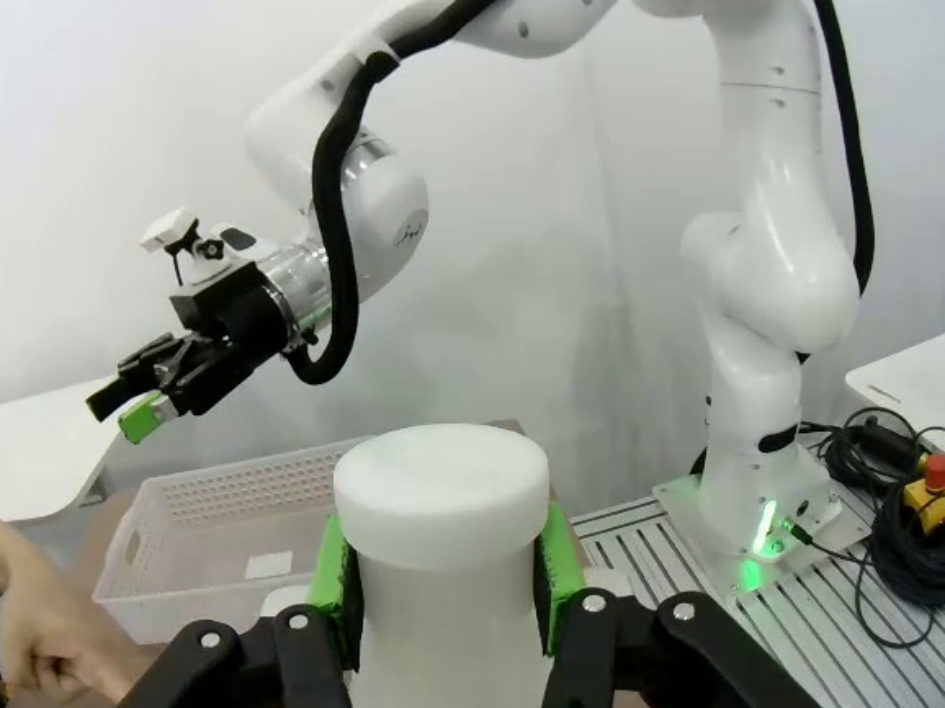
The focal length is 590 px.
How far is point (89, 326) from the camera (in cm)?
131.7
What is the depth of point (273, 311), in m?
0.47
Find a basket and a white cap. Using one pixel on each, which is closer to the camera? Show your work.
Basket: pixel (210, 538), depth ≈ 64.0 cm
White cap: pixel (442, 496), depth ≈ 11.9 cm
Comparison: 11.9 < 64.0
Closer: white cap
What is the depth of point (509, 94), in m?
1.23
